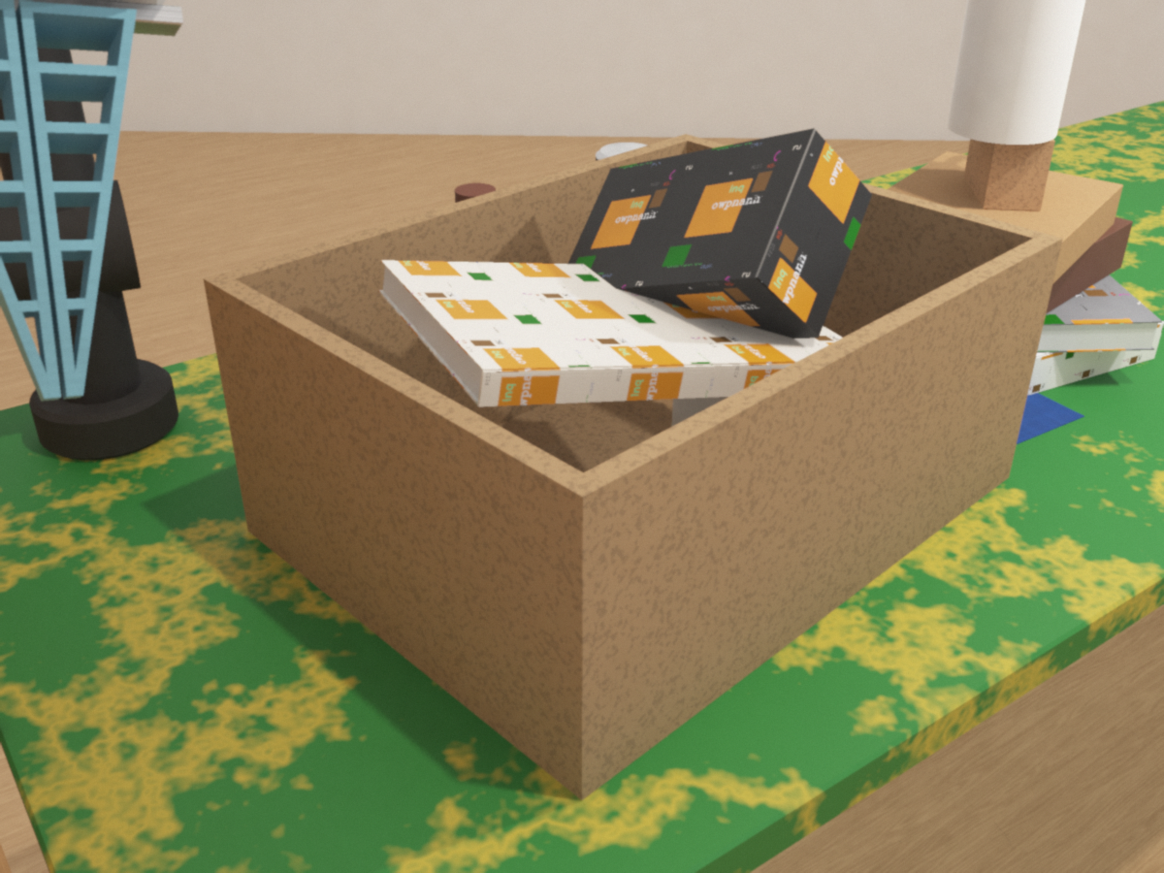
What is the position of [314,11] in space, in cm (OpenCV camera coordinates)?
(-95.1, -151.4, 413.4)

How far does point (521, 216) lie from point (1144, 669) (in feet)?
4.933

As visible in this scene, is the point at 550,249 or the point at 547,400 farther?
the point at 550,249

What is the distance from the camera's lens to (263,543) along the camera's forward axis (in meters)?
0.716

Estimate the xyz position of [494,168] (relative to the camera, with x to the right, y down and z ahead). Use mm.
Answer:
(-303, -925, 4002)

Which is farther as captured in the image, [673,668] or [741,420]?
[673,668]

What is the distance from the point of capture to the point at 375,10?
13.534 feet

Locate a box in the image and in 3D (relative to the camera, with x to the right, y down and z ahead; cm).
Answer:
(731,231), at (8.3, -11.3, 64.0)

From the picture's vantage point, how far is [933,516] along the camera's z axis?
71.4 centimetres

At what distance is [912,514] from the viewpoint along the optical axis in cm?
68.9

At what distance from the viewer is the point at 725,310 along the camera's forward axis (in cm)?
65.9

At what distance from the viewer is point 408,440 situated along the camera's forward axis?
0.538 metres

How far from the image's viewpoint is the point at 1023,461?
31.49 inches

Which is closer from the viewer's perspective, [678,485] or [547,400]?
[678,485]

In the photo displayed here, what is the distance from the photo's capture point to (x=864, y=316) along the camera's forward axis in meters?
0.804

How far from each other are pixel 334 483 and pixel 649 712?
203 millimetres

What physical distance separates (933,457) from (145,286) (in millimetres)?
2838

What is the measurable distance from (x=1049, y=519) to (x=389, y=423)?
0.438 meters
